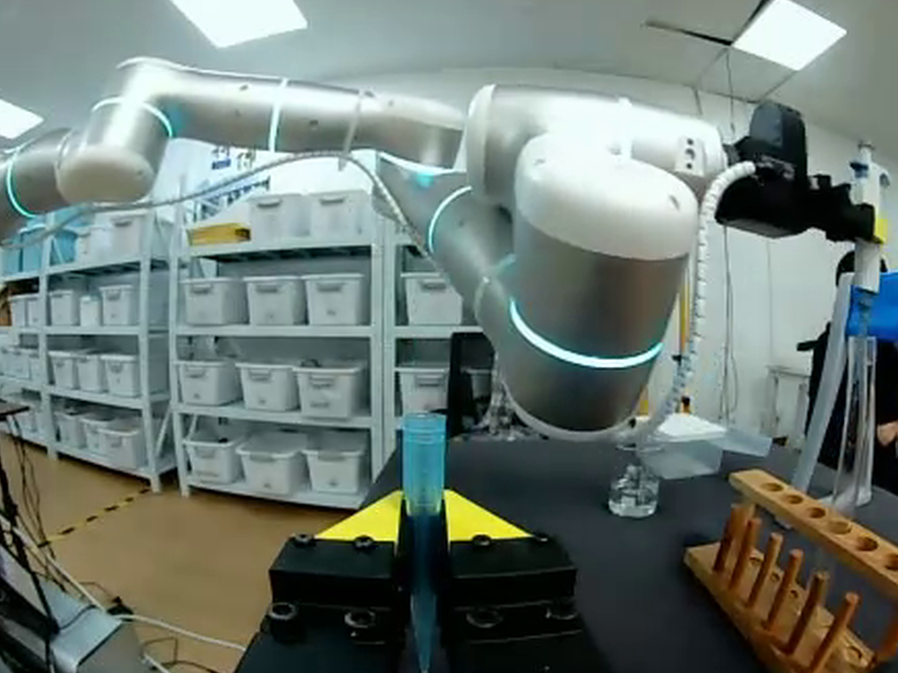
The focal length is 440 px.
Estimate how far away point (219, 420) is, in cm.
242.3
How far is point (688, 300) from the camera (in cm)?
187.1
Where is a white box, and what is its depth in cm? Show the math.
Location: (337, 298)
Edge pixels: (307, 301), (367, 297)
Apparent size = sqrt((367 - 307)^2 + (301 - 297)^2) = 60 px
Actual size: about 28.7 cm
Depth = focal length * actual size / apparent size = 440 * 28.7 / 60 = 210.5 cm
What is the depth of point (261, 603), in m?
1.245
